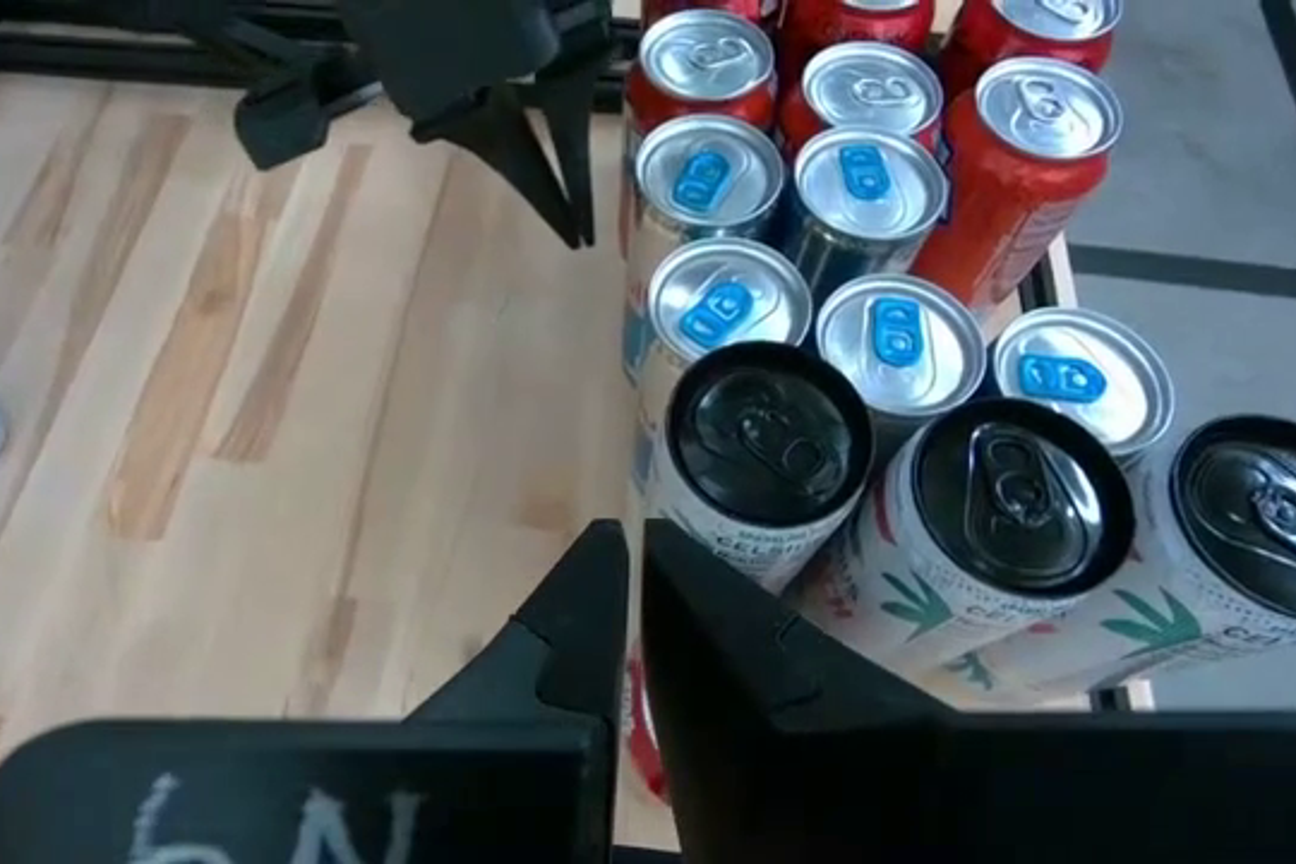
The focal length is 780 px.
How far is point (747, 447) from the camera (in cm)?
20.6
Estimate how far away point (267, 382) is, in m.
0.451
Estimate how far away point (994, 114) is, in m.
0.300
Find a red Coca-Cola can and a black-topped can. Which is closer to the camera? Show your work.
Red Coca-Cola can: at (870, 85), depth ≈ 30.8 cm
Black-topped can: at (762, 454), depth ≈ 20.6 cm
Comparison: 20.6 < 30.8
Closer: black-topped can
